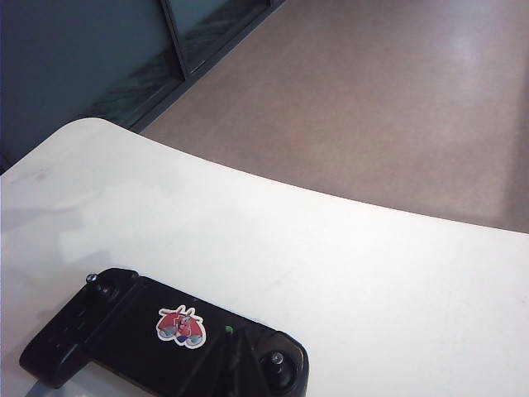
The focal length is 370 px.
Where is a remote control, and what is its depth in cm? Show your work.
Location: (157, 339)
Edge pixels: (46, 324), (302, 346)
Size in pixels = √((302 − 46)² + (346 − 324)²) = 257 px
True size ≈ 21.3 cm
Depth = focal length × true size ÷ size in pixels = 370 × 21.3 ÷ 257 = 30.7 cm
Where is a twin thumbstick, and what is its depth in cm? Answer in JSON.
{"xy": [278, 361], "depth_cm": 27.5}
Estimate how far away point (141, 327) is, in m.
0.318
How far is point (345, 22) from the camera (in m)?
2.338
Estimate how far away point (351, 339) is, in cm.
32.3
